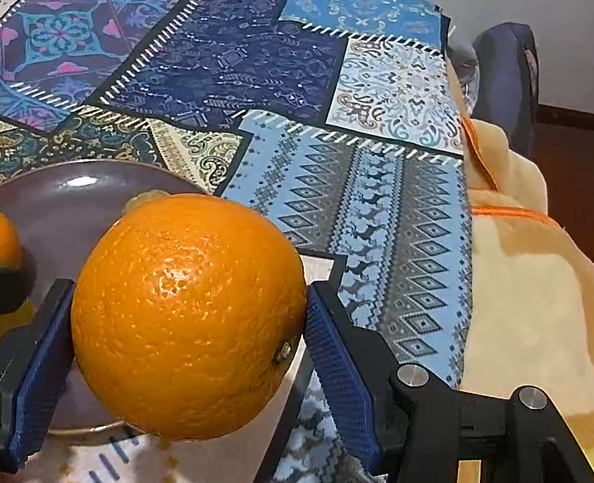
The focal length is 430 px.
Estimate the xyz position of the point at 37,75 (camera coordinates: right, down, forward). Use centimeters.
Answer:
(-25.5, -16.4, 35.7)

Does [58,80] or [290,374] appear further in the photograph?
[58,80]

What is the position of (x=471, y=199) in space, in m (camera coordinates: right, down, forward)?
(0.131, -0.027, 0.306)

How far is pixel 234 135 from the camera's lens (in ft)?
1.11

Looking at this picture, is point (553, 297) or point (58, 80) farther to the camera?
point (58, 80)

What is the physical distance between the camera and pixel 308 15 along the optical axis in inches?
17.26

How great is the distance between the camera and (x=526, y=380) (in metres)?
0.22

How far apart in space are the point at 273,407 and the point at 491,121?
1192 millimetres

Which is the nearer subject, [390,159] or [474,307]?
[474,307]

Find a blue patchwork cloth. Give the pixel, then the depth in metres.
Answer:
[223,62], 0.405 metres

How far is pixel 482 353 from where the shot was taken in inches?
8.96

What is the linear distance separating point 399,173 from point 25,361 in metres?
0.29

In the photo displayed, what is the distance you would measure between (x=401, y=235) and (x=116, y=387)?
0.22 m

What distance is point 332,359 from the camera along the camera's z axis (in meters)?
0.10

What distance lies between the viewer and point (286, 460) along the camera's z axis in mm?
185

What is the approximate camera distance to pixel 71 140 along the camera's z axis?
0.32 metres

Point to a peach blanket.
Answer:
(546, 300)

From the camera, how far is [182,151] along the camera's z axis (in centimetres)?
32.7

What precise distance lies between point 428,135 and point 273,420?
0.874 feet
